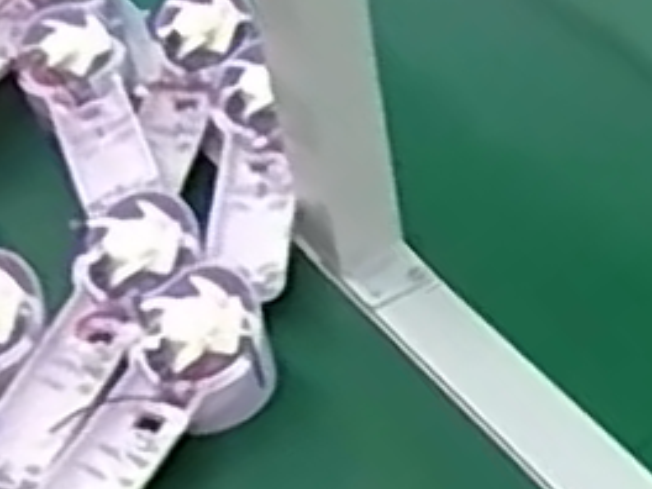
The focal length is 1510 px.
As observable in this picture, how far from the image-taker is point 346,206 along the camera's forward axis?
77.8cm

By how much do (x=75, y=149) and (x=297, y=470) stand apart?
0.256 meters

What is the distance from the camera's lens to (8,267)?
29.39 inches

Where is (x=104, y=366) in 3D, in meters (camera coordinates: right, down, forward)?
(-0.102, 0.057, 0.716)

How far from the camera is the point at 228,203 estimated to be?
32.08 inches

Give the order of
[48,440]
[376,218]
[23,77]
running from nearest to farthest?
[48,440]
[376,218]
[23,77]

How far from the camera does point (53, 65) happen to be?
0.883 meters

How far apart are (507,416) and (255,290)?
137mm

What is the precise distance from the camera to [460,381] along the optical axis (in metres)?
0.733

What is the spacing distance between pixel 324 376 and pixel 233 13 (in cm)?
26.7

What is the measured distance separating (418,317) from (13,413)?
0.204 m

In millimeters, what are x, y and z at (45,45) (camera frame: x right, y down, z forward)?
(-160, -114, 894)

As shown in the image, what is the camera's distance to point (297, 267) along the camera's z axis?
0.767 meters

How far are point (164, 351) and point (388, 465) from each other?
0.116m

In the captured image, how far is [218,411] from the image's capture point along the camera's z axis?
2.307ft

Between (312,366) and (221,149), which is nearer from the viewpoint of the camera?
(312,366)

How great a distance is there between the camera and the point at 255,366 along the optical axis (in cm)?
71.0

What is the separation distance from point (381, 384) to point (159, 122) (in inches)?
9.52

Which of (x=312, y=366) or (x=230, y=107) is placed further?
(x=230, y=107)

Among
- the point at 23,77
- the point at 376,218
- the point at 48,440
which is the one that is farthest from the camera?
the point at 23,77

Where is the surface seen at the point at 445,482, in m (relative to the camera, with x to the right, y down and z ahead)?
(0.053, 0.106, 0.669)

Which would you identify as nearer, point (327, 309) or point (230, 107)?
point (327, 309)

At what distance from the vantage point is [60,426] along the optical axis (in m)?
0.696
